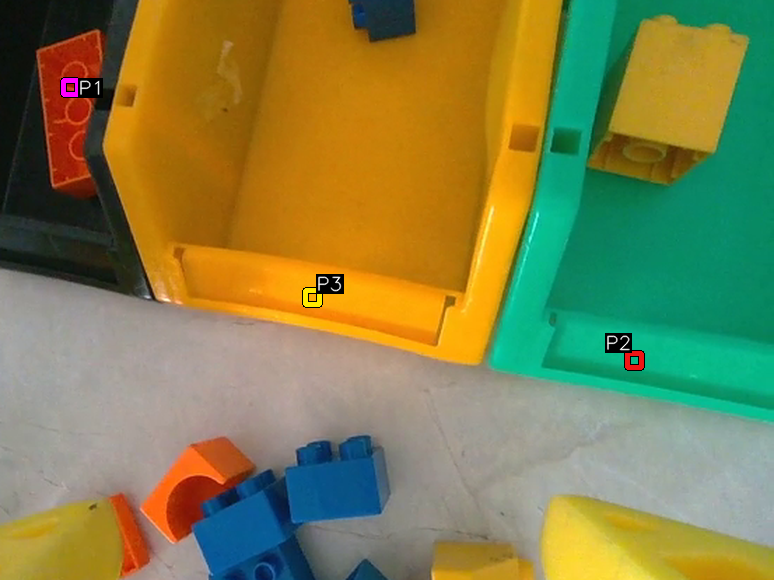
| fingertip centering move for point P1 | Left by 0.11 metres; up by 0.06 metres. |
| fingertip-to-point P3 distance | 0.10 metres. |
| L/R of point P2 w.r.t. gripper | Right. |
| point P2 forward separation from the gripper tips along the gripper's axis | 0.07 metres. |
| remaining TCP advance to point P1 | 0.19 metres. |
